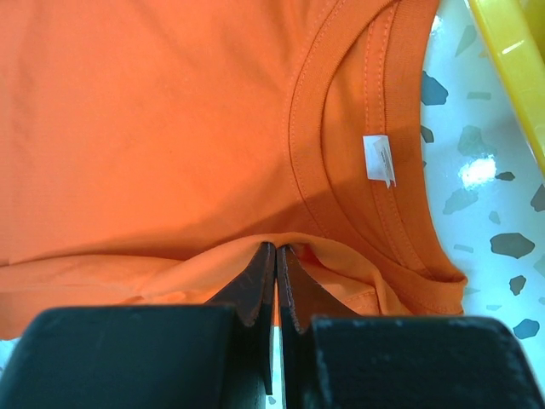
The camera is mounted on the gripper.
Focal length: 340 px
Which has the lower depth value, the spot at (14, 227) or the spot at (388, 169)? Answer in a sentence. Between the spot at (14, 227) and the spot at (388, 169), the one that comes first in depth is the spot at (388, 169).
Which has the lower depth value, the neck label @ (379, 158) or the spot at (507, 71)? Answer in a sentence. Between the neck label @ (379, 158) and the spot at (507, 71), the one that comes first in depth is the spot at (507, 71).
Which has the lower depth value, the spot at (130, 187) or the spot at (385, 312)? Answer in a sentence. Between the spot at (130, 187) and the spot at (385, 312), the one that comes first in depth is the spot at (385, 312).
